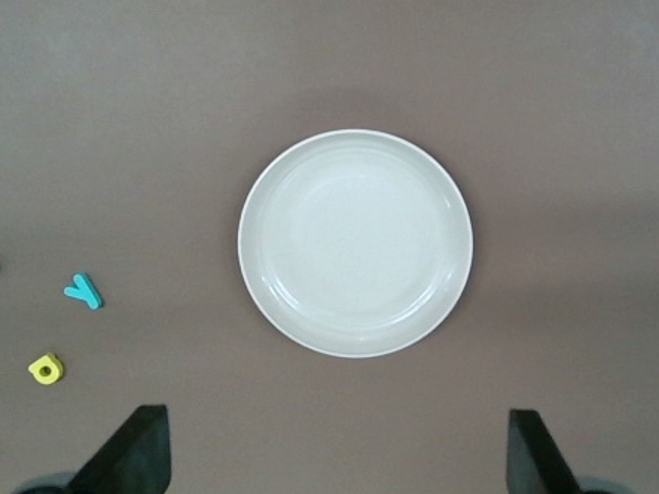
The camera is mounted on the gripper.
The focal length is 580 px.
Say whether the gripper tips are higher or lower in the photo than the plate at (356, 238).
lower

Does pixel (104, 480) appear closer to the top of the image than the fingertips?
no

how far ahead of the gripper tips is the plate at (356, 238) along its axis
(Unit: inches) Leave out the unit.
13.5

